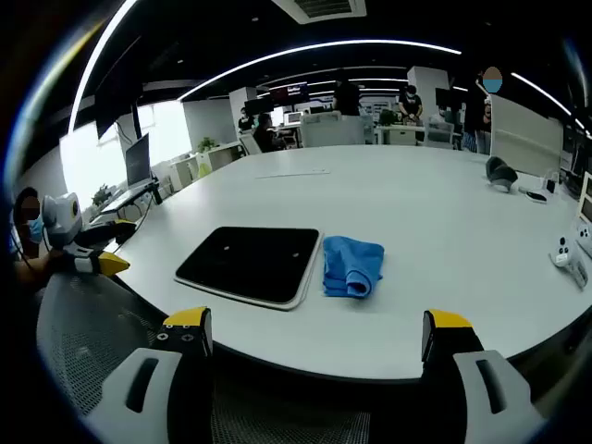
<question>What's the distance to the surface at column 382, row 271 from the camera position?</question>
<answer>roughly 9.2 inches</answer>
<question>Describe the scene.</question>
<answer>A wide fisheye view shows a large white table in an office, with a flat black panel and a folded blue cloth on it. Gray and black robot grippers with yellow parts are at the edges. People, desks and bright strip lights are in the background.</answer>
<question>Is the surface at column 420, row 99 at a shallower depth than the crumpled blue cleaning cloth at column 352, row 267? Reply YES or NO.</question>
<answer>NO</answer>
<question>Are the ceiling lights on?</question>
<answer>Yes, they are lit.</answer>
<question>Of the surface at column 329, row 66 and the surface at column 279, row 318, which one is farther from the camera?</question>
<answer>the surface at column 329, row 66</answer>
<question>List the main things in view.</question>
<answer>Table, black panel, blue cloth, laptop, robot grippers, people</answer>
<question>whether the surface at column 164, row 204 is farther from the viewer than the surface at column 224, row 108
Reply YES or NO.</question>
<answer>NO</answer>
